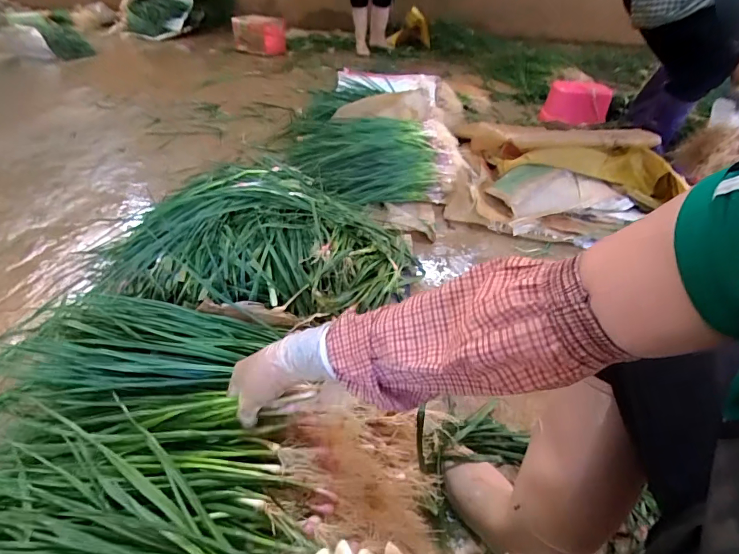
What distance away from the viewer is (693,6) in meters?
1.28

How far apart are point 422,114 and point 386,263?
1045mm

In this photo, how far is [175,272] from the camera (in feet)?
2.42

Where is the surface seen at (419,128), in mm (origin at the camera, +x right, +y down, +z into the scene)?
(173, -515, 1415)

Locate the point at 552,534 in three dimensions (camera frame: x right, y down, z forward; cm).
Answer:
(21.8, 30.7, 48.6)

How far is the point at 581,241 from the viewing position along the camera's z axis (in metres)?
1.24

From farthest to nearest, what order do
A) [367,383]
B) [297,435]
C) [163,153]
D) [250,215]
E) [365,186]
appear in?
[163,153], [365,186], [250,215], [297,435], [367,383]

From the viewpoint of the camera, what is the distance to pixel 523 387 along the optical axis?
0.30 meters

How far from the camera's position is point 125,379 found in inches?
22.37

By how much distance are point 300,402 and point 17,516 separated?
313 millimetres

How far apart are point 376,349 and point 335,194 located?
104.6 centimetres

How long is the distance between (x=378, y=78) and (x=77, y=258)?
1.34 meters

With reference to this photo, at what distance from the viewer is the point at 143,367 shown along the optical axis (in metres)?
0.57

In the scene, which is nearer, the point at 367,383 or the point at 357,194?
the point at 367,383

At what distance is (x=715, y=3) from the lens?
1284 millimetres

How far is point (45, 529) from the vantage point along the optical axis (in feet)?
1.37

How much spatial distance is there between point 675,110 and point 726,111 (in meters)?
0.59

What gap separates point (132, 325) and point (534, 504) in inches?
24.48

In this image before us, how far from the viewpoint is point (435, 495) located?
0.58 meters

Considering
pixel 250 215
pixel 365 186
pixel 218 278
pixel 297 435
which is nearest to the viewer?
pixel 297 435

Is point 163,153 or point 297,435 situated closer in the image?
point 297,435

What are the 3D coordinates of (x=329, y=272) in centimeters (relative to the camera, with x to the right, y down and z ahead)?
(-7.6, -0.9, 77.1)

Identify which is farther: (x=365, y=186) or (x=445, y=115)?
(x=445, y=115)
